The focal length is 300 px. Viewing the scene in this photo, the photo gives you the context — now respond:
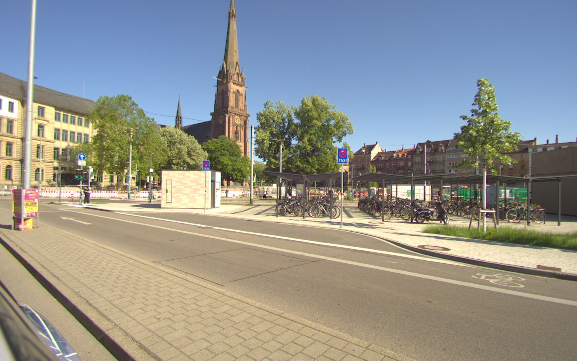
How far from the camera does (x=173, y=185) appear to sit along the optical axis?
73.4ft

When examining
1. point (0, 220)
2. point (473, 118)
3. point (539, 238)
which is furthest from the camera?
point (0, 220)

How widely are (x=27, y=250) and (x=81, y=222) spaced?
7416 millimetres

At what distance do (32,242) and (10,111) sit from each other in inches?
2946

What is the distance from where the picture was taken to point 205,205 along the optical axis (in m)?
22.0

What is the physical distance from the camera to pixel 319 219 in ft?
54.4

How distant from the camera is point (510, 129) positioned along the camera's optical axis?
10.8 metres

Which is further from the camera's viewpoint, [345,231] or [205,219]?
[205,219]

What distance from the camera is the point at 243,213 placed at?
64.9 feet

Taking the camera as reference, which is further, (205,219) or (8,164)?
(8,164)

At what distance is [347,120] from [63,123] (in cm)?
6555

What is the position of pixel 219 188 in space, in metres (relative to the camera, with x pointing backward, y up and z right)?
(-24.57, -0.69, -5.29)

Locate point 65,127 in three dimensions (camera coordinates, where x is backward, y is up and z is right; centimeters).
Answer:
(-7094, 1194, -5158)

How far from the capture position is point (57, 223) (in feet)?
41.3

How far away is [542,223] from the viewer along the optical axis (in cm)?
1583

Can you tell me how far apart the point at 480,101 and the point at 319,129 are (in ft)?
177

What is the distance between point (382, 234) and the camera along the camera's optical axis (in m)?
10.5

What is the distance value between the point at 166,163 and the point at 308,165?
4034 centimetres

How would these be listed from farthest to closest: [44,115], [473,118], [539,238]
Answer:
[44,115], [473,118], [539,238]

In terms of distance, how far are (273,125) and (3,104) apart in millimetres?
53959

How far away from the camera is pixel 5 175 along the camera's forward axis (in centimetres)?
6456

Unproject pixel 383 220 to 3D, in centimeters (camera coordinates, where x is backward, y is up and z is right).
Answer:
(-1616, -216, 537)

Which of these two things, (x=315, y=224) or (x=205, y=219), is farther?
(x=205, y=219)
